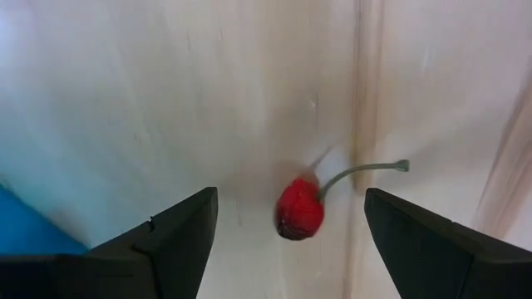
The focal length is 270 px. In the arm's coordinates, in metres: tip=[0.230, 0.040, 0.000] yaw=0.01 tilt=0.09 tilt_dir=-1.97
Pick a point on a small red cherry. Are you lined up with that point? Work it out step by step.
Small red cherry: pixel (300, 207)
Going straight down, the gripper lands at: (293, 199)
Offset right in the picture ≈ 0.002 m
Offset up in the picture ≈ 0.001 m
Picture right, in the arm's axes = (cos(yaw), sin(yaw)) = (cos(0.01), sin(0.01)) = (1.000, 0.010)
Picture up, in the arm's axes = (-sin(yaw), cos(yaw)) = (-0.010, 1.000)
Move = offset right × picture right + offset up × picture up = 0.002 × (1.000, 0.010) + 0.001 × (-0.010, 1.000) = (0.002, 0.001) m
New position = tip + move = (0.230, 0.040) + (0.002, 0.001) = (0.232, 0.041) m
Distance to move = √(0.002² + 0.001²) = 0.002 m
Lined up (within 0.02 m)? 0.002 < 0.02, so yes
